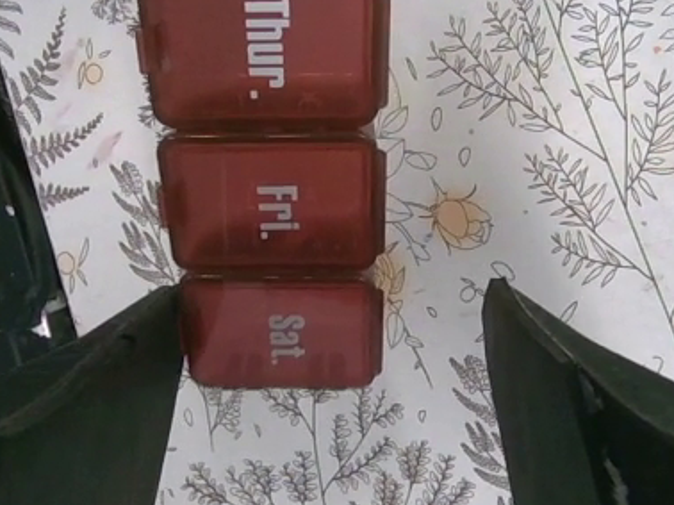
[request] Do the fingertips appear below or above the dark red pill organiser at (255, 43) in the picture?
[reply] Below
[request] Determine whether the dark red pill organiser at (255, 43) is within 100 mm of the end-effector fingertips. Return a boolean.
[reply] True
